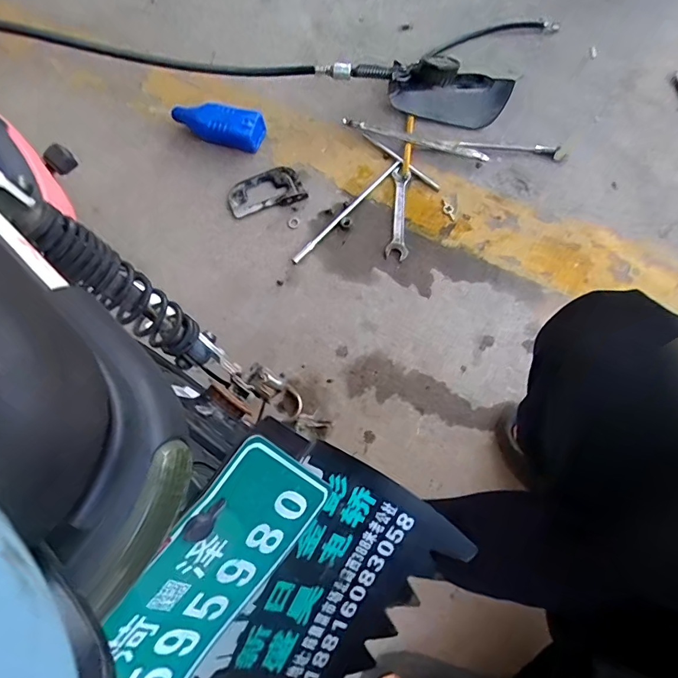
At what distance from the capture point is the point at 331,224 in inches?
33.21

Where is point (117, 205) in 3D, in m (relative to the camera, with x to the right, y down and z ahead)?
(-0.433, -0.261, 0.894)

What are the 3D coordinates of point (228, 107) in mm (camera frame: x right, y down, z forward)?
(-211, -443, 868)

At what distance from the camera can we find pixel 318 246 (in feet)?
2.75

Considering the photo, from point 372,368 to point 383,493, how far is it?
13.48 inches

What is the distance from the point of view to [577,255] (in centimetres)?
80.1

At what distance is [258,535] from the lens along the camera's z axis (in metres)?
0.27

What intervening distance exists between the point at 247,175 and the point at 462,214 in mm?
421

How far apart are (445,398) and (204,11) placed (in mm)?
962

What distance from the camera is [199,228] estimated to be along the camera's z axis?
2.828 ft

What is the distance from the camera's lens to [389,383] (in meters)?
0.76

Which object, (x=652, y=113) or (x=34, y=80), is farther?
(x=34, y=80)

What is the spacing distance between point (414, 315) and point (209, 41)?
78.7 cm

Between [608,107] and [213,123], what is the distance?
2.609ft

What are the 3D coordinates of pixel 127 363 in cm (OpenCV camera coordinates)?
(-9.1, 1.1, 19.7)

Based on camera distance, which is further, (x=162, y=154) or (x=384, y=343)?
(x=162, y=154)

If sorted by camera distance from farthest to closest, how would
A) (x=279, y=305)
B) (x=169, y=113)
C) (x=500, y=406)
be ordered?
(x=169, y=113) > (x=279, y=305) > (x=500, y=406)

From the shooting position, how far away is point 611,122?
0.86m

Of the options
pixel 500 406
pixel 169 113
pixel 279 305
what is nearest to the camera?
pixel 500 406

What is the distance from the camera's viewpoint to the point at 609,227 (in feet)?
2.72

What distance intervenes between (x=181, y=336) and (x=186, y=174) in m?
0.57

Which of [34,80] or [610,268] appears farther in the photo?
[34,80]

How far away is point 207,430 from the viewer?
1.529ft
